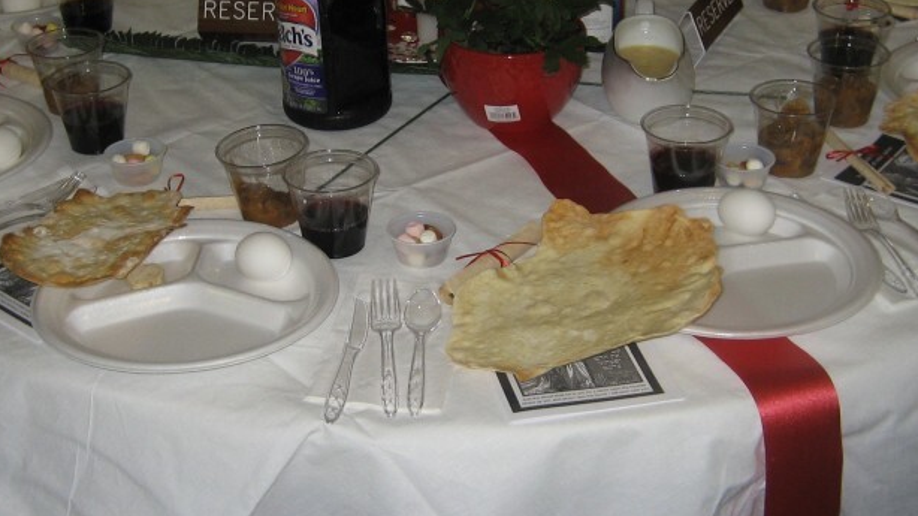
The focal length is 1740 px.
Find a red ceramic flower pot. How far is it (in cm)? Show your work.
Pixel: (507, 87)
Edge pixels: (440, 75), (570, 96)
Apparent size = sqrt((570 - 440)**2 + (96 - 75)**2) = 132 px
Physical size ~ 13.1 cm
Distance = focal length * physical size / apparent size = 1740 * 13.1 / 132 = 172.7 cm
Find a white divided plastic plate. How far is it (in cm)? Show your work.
Pixel: (190, 305)
Edge pixels: (38, 332), (337, 280)
Apparent size = sqrt((337 - 38)**2 + (332 - 280)**2) = 303 px
Physical size ~ 26.2 cm
Distance = focal length * physical size / apparent size = 1740 * 26.2 / 303 = 150.5 cm
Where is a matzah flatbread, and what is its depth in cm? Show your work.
Pixel: (586, 290)
Edge pixels: (446, 344), (715, 244)
Apparent size = sqrt((715 - 446)**2 + (344 - 244)**2) = 287 px
Physical size ~ 24.1 cm
Distance = focal length * physical size / apparent size = 1740 * 24.1 / 287 = 146.1 cm
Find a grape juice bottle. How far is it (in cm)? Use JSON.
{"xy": [329, 8], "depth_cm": 167.6}
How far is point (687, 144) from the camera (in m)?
1.60
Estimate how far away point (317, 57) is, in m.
1.71
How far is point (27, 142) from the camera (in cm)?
176.1
